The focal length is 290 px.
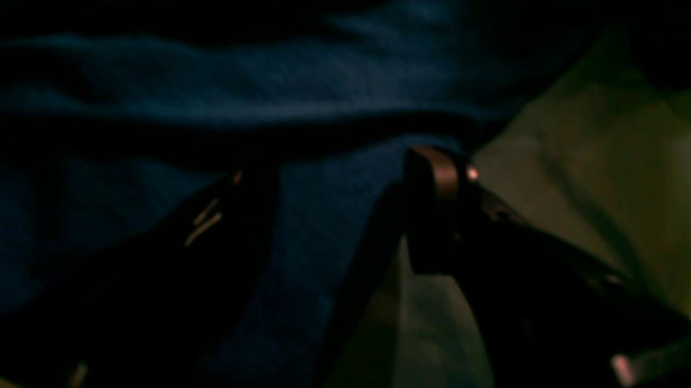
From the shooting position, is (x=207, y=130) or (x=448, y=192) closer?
(x=448, y=192)

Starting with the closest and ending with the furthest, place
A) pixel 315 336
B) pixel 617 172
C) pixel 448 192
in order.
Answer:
1. pixel 448 192
2. pixel 315 336
3. pixel 617 172

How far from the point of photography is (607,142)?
0.502ft

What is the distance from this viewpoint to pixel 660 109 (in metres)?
0.165

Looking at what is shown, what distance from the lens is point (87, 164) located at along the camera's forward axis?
4.16 inches

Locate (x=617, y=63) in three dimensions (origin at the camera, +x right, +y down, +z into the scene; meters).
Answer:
(0.152, -0.076, 0.165)

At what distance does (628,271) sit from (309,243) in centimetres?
15.3

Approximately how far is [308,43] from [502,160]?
0.105 metres

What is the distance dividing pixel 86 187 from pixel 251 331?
7.9 centimetres

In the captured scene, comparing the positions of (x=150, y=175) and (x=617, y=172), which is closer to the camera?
(x=150, y=175)

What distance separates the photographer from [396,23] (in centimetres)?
14.2

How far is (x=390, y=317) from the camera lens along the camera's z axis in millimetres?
117

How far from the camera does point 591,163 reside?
0.149 metres

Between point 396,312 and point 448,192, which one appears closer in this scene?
point 448,192

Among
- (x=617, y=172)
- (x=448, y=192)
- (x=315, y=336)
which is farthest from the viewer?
(x=617, y=172)

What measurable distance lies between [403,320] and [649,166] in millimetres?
159

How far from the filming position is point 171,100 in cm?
11.6

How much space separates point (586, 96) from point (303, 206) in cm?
16.1

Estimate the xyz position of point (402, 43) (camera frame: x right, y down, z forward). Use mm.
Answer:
(24, -73, 140)

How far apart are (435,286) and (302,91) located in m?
0.101

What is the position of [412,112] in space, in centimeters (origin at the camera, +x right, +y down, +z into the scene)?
(2.6, -3.6, 12.6)

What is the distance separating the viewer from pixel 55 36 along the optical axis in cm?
11.3

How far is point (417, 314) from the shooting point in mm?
119
